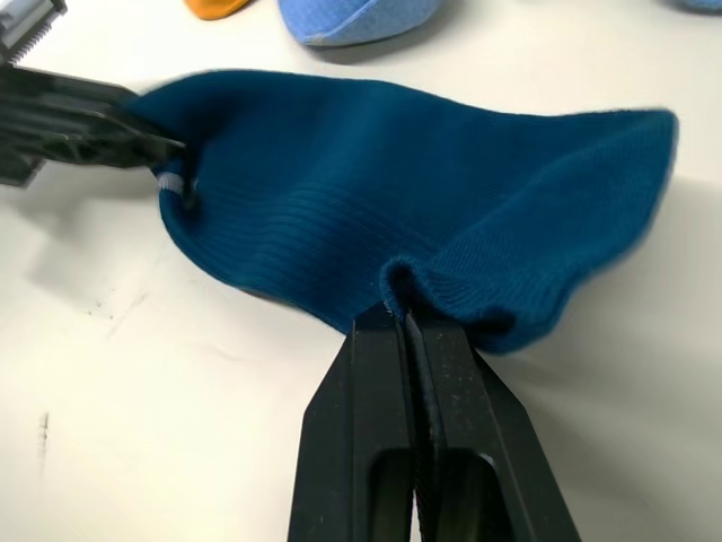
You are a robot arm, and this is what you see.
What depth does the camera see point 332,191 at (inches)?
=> 5.1 in
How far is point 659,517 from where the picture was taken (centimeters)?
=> 9.0 cm
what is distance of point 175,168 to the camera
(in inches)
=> 6.8 in
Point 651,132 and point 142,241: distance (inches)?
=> 7.0 in
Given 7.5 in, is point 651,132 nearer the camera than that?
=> yes
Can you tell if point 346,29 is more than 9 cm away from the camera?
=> yes
